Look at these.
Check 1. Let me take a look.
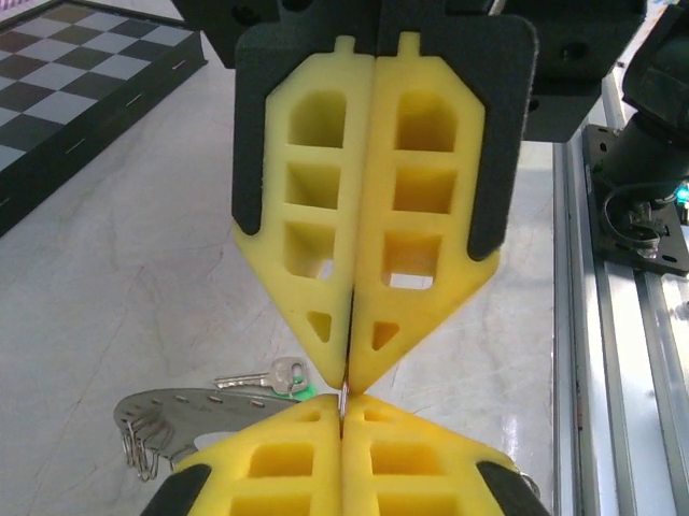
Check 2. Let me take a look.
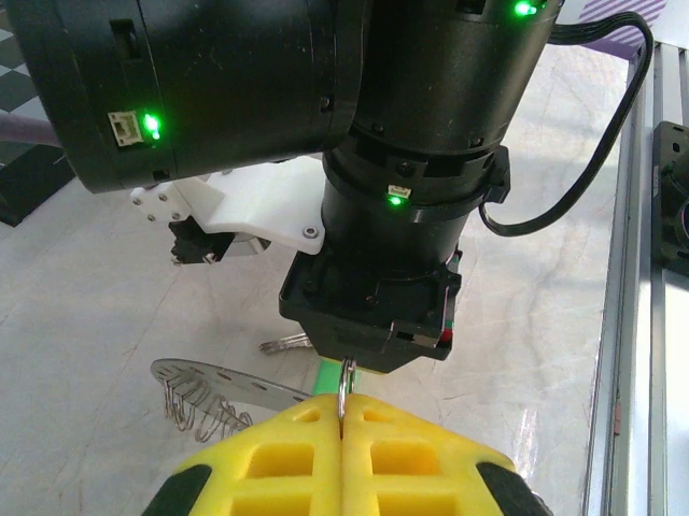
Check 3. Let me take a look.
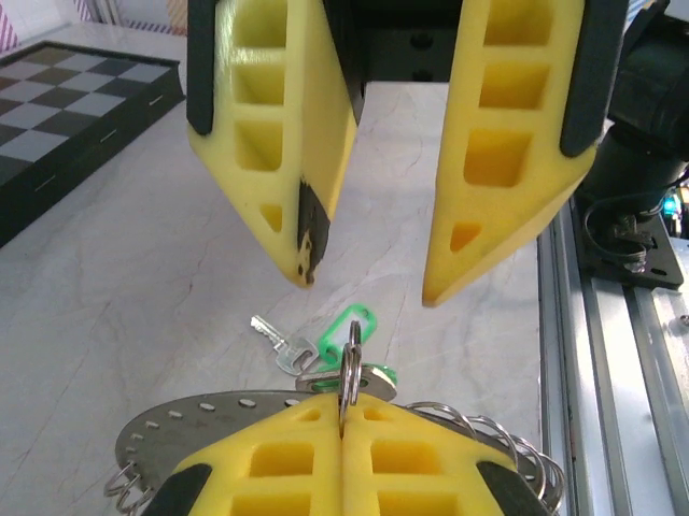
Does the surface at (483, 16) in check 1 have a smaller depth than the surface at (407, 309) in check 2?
yes

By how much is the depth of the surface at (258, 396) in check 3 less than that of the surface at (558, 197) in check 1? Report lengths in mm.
279 mm

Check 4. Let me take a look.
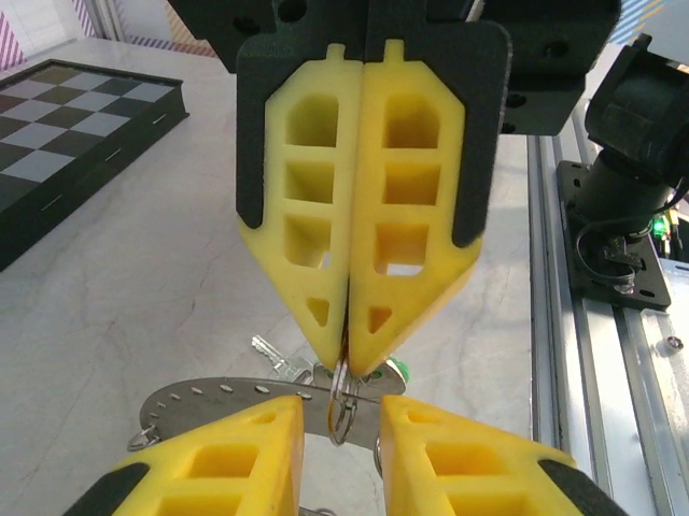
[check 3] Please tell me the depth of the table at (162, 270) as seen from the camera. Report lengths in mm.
approximately 305 mm

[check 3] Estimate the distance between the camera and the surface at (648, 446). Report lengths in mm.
approximately 228 mm

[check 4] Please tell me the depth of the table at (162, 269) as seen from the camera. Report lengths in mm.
approximately 328 mm

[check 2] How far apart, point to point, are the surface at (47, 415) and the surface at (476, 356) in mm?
approximately 241 mm

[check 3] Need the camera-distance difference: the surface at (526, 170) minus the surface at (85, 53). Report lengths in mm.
approximately -409 mm

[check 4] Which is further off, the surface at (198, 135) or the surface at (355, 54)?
the surface at (198, 135)

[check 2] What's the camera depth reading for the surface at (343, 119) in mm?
approximately 95 mm

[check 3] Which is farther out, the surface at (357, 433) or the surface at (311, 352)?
the surface at (311, 352)

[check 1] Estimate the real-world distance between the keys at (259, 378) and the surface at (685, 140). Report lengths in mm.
approximately 350 mm

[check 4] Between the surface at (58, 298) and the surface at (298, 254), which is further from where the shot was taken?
the surface at (58, 298)

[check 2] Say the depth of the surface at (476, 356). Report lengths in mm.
approximately 260 mm

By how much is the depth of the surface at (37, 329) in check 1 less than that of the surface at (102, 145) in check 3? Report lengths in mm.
132 mm

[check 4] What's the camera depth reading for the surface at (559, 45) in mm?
approximately 100 mm

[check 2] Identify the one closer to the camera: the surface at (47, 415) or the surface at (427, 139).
the surface at (427, 139)

